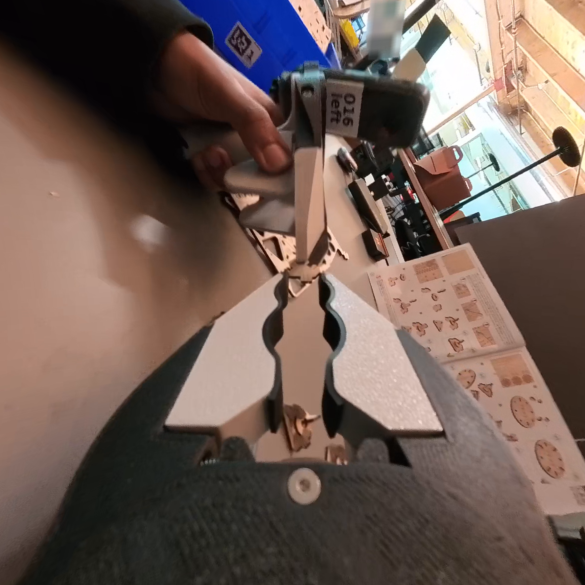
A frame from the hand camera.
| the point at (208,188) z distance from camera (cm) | 22.2 |
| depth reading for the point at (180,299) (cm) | 17.7 |
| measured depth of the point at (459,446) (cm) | 5.8 |
